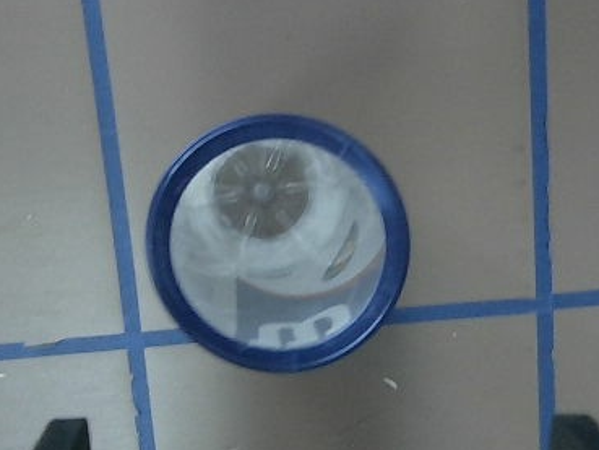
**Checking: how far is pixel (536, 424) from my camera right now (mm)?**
Approximately 458 mm.

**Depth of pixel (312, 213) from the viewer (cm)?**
Approximately 42.2 cm.

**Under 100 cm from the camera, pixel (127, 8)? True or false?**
True.

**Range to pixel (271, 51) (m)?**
Approximately 0.416 m.

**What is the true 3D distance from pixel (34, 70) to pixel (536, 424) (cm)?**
Approximately 35.4 cm.

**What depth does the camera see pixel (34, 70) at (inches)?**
Approximately 16.1 in.

